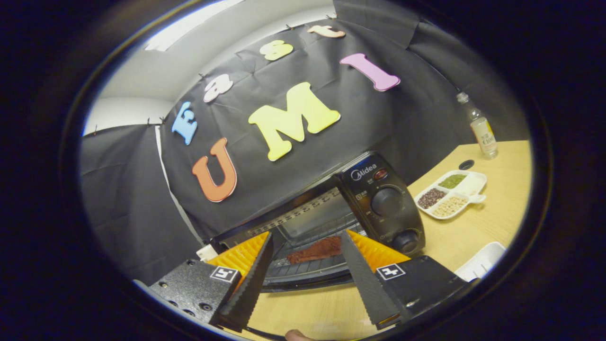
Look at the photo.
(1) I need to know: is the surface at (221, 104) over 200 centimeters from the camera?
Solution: No
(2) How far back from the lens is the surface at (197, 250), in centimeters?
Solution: The distance from the camera to the surface at (197, 250) is 65.8 centimeters.
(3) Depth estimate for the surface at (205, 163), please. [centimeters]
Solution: From the lens, the surface at (205, 163) is about 71.4 centimeters away.
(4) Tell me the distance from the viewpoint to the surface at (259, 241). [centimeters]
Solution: The z-distance from the camera to the surface at (259, 241) is 12.5 centimeters.
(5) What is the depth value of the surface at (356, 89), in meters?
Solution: In this image, the depth of the surface at (356, 89) is roughly 0.520 meters.
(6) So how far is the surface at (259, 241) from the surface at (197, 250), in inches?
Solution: Between the surface at (259, 241) and the surface at (197, 250), the distance is 36.9 inches.
